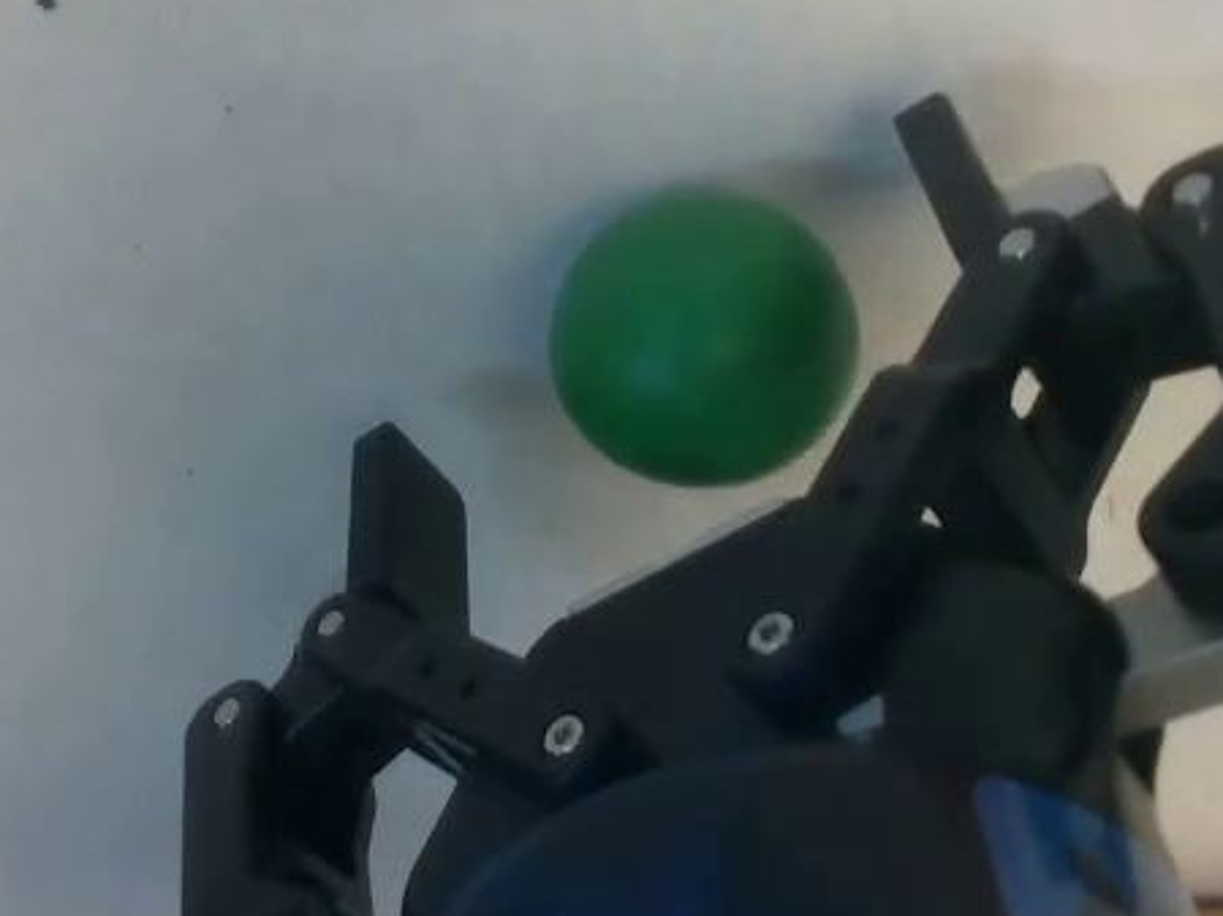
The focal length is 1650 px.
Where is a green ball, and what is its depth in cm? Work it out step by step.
Position in the image: (707, 341)
Endpoints: (560, 296), (849, 382)
Span in the image = sqrt((849 - 560)^2 + (382 - 296)^2) = 302 px
Actual span ≈ 4.2 cm
Distance = focal length * actual span / span in the image = 1650 * 4.2 / 302 = 22.9 cm
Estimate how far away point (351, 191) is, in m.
0.256
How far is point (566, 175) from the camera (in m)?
0.251
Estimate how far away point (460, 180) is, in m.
0.253
